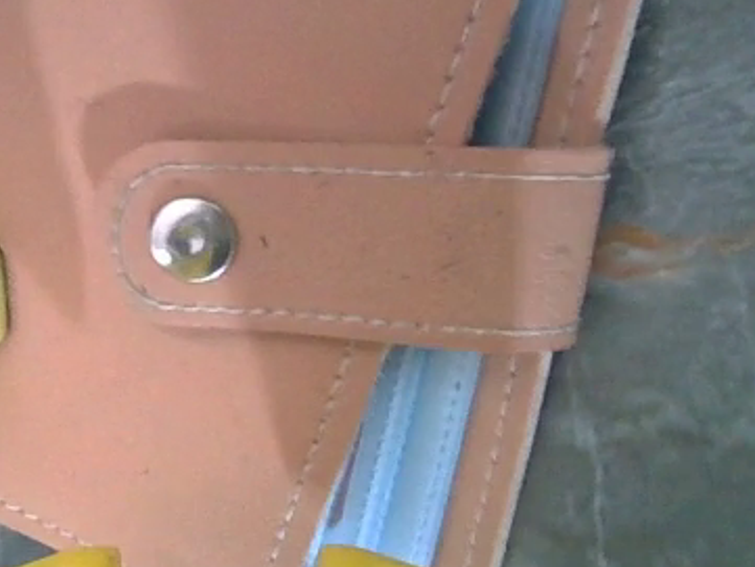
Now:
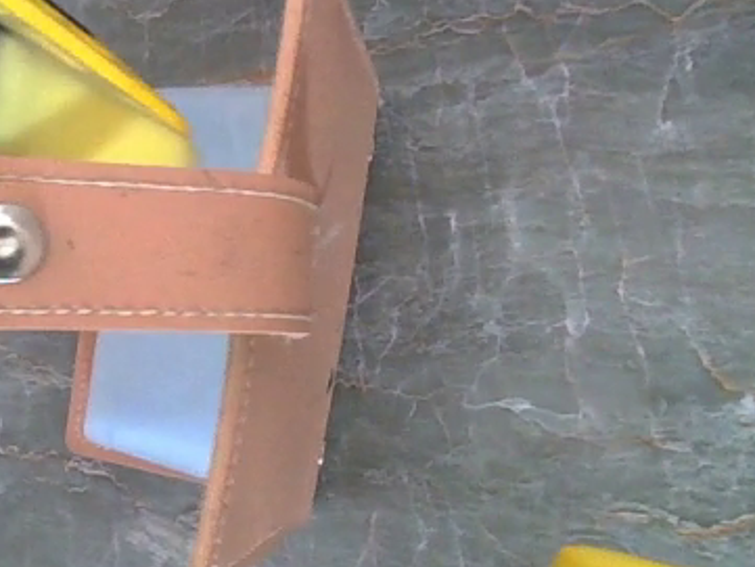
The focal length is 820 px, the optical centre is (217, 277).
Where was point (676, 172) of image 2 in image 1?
out of view
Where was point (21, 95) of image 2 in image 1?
moved
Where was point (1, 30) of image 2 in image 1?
moved
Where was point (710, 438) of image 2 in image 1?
out of view
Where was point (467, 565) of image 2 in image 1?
out of view
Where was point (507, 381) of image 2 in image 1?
out of view
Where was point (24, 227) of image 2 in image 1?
moved
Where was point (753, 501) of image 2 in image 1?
out of view
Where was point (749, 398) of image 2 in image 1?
out of view
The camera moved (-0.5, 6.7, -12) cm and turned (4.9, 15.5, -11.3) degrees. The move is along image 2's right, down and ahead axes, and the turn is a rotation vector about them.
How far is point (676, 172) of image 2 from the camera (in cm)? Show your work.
Same point in image 1: out of view, so can't triangulate
Estimated depth: about 17.1 cm
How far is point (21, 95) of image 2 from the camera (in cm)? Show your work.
Same point in image 1: it moved, so can't triangulate
Estimated depth: about 10.0 cm
